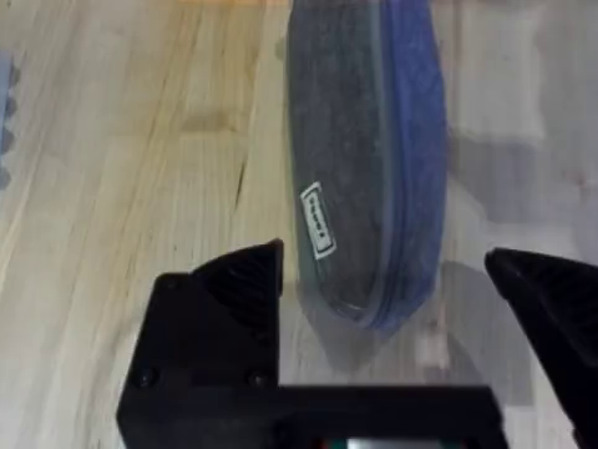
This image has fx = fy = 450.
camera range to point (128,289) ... 27.3 cm
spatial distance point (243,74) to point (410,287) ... 19.2 cm
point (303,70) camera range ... 24.1 cm
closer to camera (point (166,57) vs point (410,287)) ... point (410,287)
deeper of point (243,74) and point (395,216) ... point (243,74)
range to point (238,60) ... 31.7 cm
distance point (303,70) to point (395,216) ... 10.0 cm
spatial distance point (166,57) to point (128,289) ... 16.5 cm
